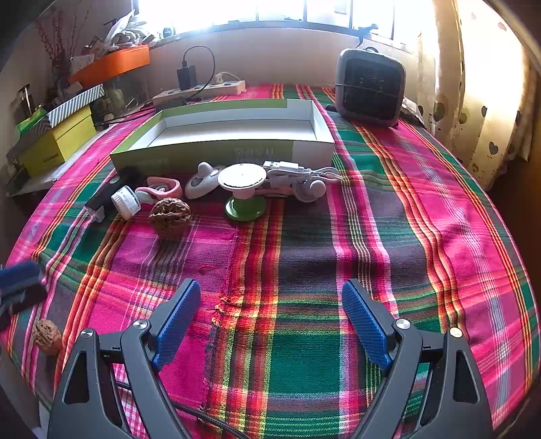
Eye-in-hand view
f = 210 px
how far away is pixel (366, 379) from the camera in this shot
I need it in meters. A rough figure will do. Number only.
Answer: 0.08
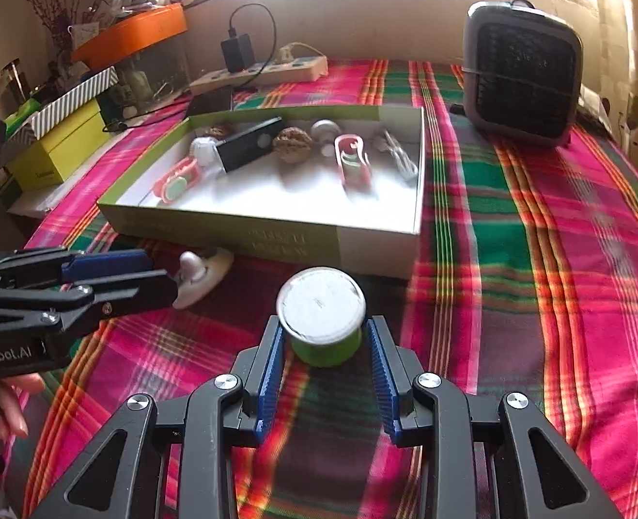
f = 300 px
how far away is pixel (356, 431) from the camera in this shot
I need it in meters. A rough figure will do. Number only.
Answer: 0.11
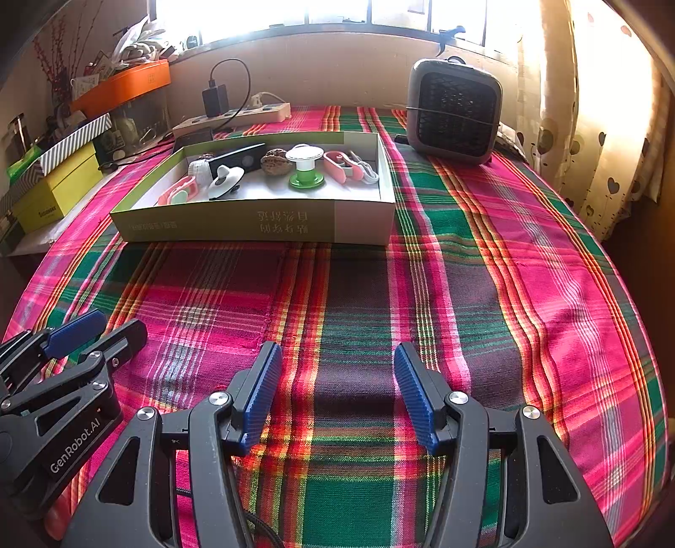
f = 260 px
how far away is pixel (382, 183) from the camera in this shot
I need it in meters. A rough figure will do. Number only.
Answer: 0.20
